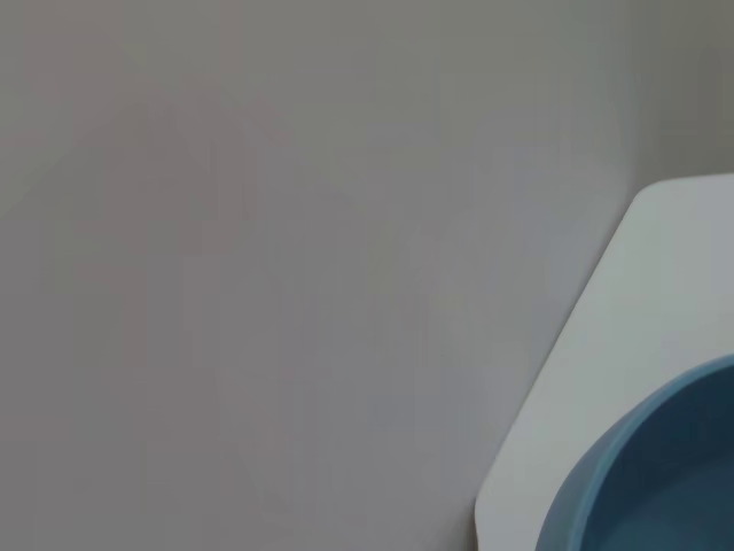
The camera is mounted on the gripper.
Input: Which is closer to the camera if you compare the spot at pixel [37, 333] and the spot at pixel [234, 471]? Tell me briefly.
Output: Closer: the spot at pixel [37, 333]
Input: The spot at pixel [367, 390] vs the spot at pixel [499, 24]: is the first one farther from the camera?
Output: nope
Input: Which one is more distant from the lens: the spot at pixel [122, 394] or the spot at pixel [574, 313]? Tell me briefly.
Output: Farther: the spot at pixel [574, 313]
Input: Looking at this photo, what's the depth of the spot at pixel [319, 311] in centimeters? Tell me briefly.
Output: Somewhere near 36.3 centimetres.
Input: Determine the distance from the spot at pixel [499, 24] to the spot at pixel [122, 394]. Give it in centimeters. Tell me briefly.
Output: About 36.7 centimetres apart.
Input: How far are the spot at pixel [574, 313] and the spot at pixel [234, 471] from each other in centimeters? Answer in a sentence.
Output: The distance is about 34.6 centimetres.
